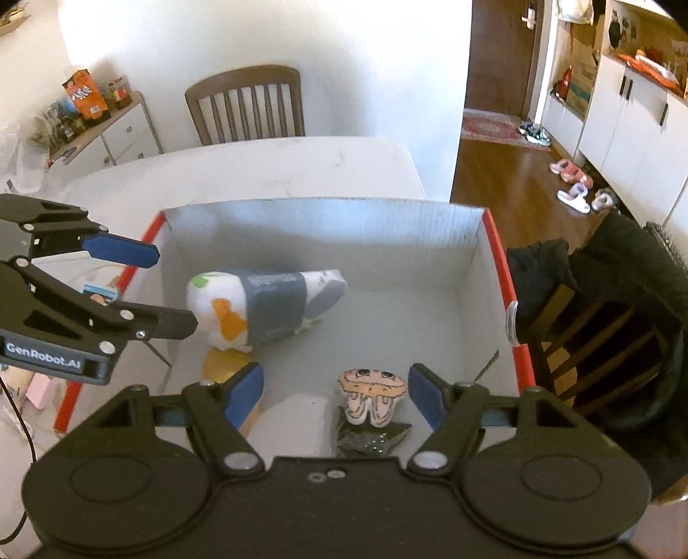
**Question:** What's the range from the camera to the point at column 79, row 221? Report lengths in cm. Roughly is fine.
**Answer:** 16 cm or so.

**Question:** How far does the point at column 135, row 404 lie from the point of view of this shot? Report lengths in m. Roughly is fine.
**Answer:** It's about 0.07 m away.

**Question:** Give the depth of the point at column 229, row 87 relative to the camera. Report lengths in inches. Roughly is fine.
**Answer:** 37 in or so.

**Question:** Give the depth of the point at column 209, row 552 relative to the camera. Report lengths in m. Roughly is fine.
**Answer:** Maybe 0.03 m.

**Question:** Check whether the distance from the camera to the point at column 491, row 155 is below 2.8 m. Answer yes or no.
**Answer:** yes

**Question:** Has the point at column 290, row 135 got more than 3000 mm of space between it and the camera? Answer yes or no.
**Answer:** no

